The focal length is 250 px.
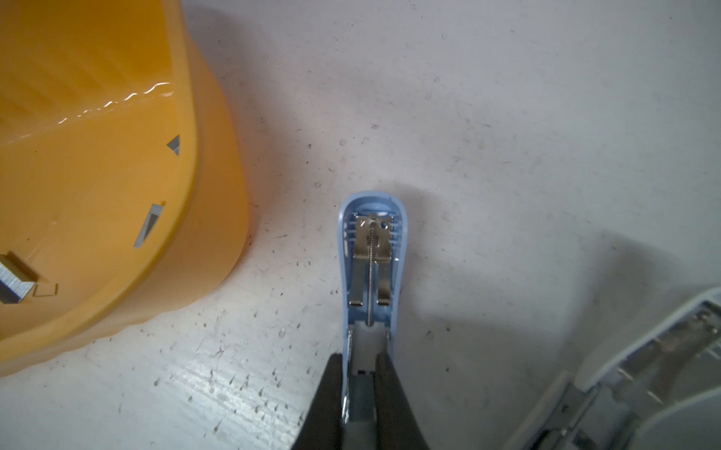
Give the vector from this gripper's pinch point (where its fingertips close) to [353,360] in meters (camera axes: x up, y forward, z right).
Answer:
(-0.006, 0.016, -0.001)

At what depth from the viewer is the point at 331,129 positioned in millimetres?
154

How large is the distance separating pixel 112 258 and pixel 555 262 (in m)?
0.232

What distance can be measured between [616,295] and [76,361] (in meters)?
0.267

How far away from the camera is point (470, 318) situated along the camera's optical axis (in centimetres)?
12.2

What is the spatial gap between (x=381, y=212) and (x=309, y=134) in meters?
0.077

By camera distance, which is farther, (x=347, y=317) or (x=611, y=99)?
(x=611, y=99)

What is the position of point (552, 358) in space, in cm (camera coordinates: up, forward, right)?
(-5.9, 11.6, 8.8)

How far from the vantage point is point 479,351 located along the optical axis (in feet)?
0.387

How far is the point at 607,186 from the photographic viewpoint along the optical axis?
0.136 m

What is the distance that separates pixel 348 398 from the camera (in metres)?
0.081

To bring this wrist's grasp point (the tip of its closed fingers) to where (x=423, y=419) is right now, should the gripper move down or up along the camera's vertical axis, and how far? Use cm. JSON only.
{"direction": "down", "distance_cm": 3.2}

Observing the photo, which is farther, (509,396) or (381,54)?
(381,54)

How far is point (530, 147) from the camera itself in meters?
0.144

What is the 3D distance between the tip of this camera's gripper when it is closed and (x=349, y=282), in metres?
0.030

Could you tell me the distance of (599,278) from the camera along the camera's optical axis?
12.4 cm

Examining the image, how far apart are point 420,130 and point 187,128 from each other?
0.118 m

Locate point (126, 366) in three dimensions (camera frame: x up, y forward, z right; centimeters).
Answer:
(-6.7, 12.5, -11.5)

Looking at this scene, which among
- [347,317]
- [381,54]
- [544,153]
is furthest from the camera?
[381,54]

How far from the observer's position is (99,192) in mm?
148

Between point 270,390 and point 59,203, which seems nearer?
point 270,390

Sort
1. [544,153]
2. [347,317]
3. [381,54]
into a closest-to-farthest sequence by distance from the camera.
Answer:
1. [347,317]
2. [544,153]
3. [381,54]

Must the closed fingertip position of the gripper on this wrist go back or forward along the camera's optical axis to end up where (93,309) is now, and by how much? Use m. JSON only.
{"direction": "back", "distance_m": 0.028}

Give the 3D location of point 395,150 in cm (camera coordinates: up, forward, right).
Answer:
(3.9, 14.8, 2.1)

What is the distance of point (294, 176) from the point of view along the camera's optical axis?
0.483 ft

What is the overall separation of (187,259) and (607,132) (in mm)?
216

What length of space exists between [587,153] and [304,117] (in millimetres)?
165
